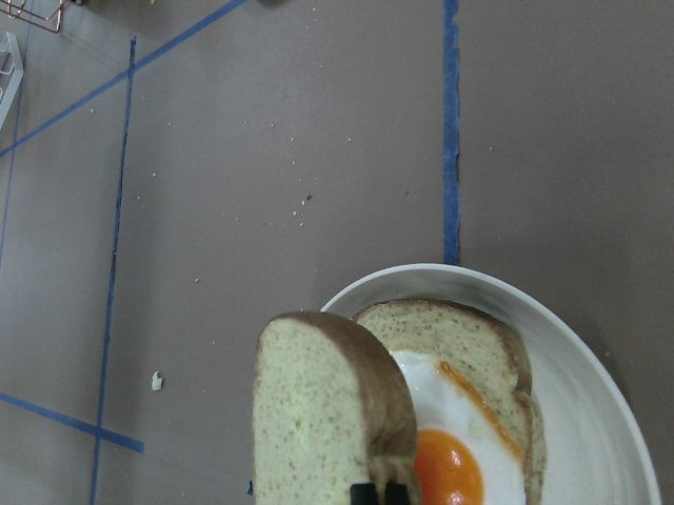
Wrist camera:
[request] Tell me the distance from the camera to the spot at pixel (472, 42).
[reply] 0.273 metres.
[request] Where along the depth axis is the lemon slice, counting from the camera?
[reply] Not in the image.
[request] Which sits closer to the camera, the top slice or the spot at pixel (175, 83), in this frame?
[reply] The top slice.
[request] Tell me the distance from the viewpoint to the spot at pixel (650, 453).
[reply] 0.196 metres.
